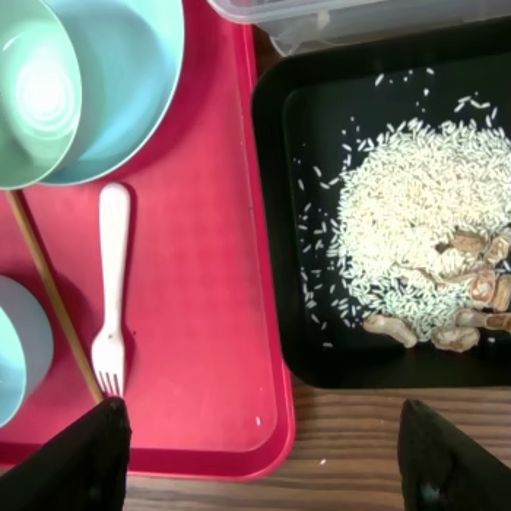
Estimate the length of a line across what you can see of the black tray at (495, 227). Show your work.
Actual size ≈ 18.8 cm
Opposite edges: (492, 22), (499, 384)
Apparent size = sqrt((499 - 492)^2 + (384 - 22)^2) = 362 px
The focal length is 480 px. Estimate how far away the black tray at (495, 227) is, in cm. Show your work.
Depth = focal length * actual size / apparent size = 480 * 18.8 / 362 = 24.9 cm
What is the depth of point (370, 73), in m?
0.27
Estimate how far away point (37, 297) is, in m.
0.36
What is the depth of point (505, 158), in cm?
26.4
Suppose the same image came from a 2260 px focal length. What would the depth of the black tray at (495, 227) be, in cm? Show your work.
Depth = focal length * actual size / apparent size = 2260 * 18.8 / 362 = 117.4 cm
